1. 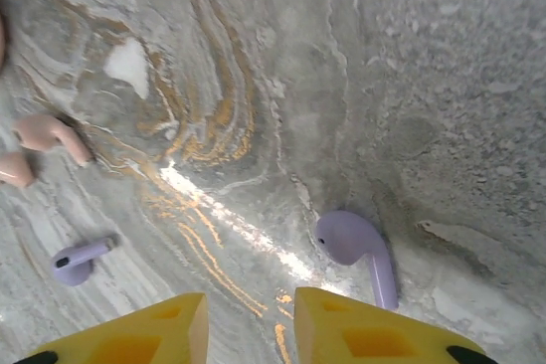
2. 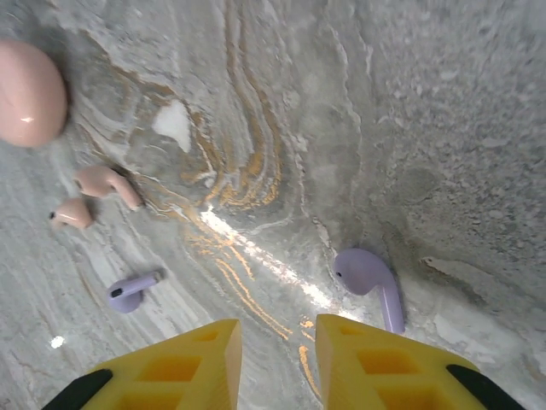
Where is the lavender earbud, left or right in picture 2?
left
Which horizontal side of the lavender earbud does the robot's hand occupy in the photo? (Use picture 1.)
right
